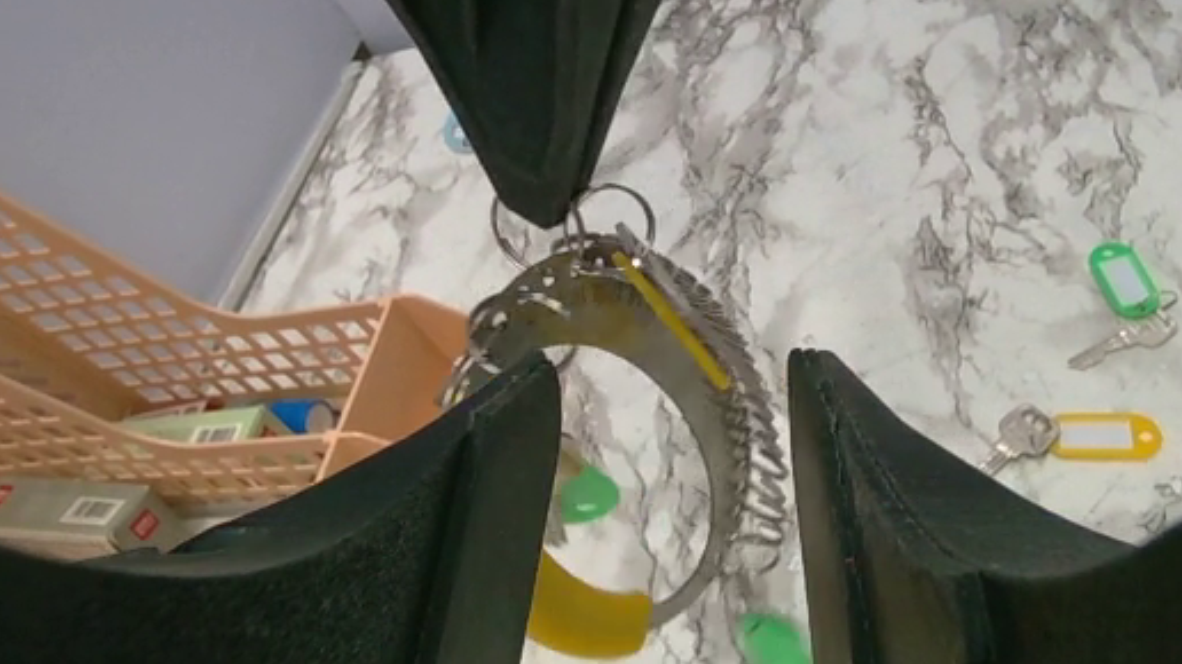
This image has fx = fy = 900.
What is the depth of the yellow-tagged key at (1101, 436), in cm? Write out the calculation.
True span: about 4.2 cm
Edges: (1059, 436), (1160, 436)
Apparent span = 1160 - 1059 = 101 px
Depth = focal length * true span / apparent span = 900 * 4.2 / 101 = 37.4 cm
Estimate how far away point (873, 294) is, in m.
0.49
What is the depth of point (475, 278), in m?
0.60
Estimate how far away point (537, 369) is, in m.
0.13
